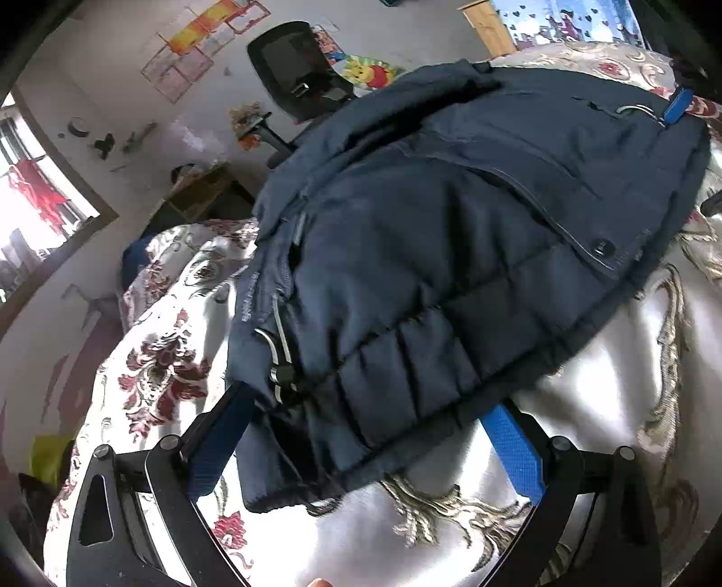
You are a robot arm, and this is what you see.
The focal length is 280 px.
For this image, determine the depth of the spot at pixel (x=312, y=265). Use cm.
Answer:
approximately 12.7 cm
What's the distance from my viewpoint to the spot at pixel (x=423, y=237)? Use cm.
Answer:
approximately 10.7 cm
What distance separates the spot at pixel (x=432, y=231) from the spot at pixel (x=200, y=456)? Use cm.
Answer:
approximately 11.6 cm
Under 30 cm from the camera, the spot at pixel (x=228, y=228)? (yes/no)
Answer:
no
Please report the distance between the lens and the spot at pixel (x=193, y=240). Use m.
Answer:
approximately 0.572 m
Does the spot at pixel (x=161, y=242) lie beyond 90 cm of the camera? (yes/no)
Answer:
no
